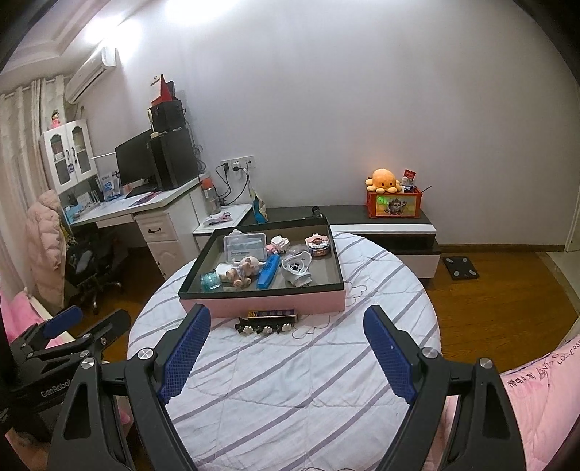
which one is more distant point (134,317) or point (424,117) point (134,317)
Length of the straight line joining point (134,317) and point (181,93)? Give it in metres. 1.68
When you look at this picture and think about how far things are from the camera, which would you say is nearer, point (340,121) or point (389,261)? point (389,261)
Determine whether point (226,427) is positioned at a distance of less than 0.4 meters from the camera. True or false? True.
